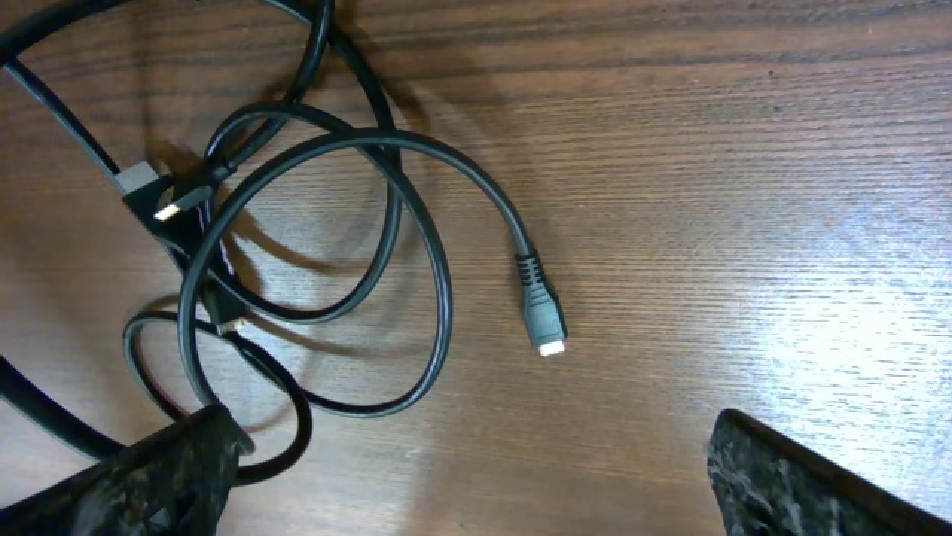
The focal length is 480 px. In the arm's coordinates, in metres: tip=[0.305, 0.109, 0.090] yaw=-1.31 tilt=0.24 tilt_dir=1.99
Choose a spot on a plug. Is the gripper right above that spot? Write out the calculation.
Plug: at (543, 317)
Spot straight below the gripper: (534, 246)
Offset right in the picture: about 0.006 m
Offset up in the picture: about -0.028 m
Picture right, in the arm's axes = (cos(yaw), sin(yaw)) = (cos(-1.31), sin(-1.31)) = (0.258, -0.966)
Picture up, in the arm's axes = (-sin(yaw), cos(yaw)) = (0.966, 0.258)
Move = offset right * picture right + offset up * picture up = 0.006 * (0.258, -0.966) + (-0.028) * (0.966, 0.258) = (-0.025, -0.013) m
Goal = tip + move = (0.305, 0.109) + (-0.025, -0.013) = (0.280, 0.096) m
Distance to move = sqrt((-0.025)^2 + (-0.013)^2) = 0.028 m
Lined up (within 0.02 m)? 0.028 >= 0.02, so no
